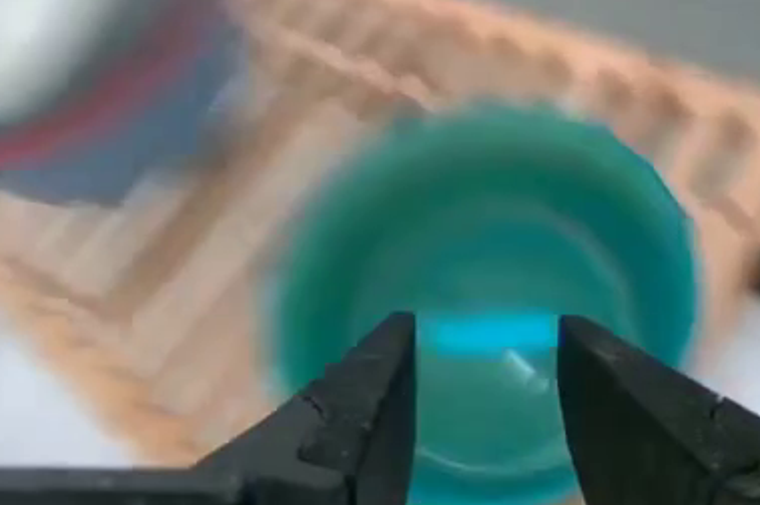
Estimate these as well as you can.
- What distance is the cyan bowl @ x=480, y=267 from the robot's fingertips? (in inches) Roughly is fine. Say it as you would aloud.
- four inches
